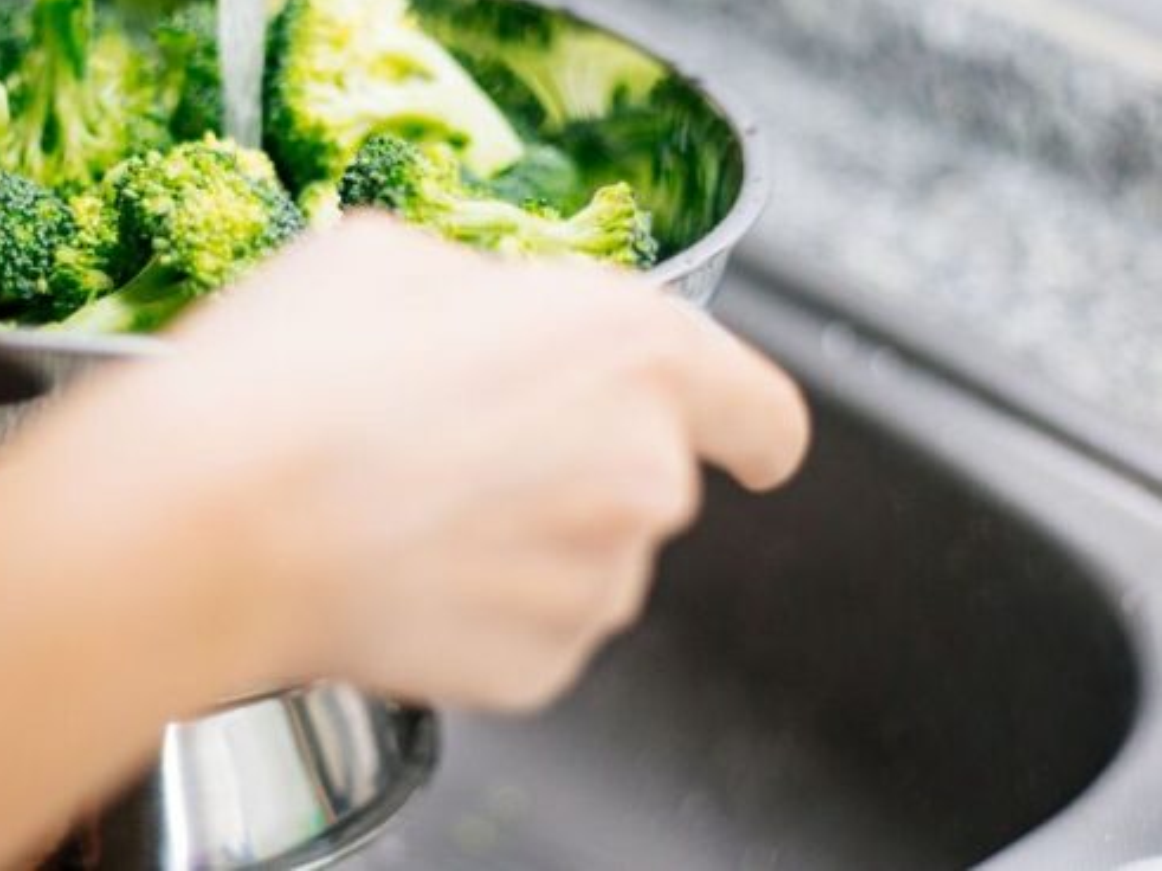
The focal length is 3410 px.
Give the depth of the broccoli @ (493, 216) relative to the camera. In cm, please. Digits only. 80.0
how far apart point (1130, 240) and the broccoli @ (493, 216)
In cm, please. Digits only. 30.3
Which is closer: point (1130, 240), point (88, 197)? point (88, 197)
Estimate depth: point (60, 370). In cm, please. Digits only. 68.7
What's the z-distance of point (528, 472) from the camera, in cm? Digits only. 61.6
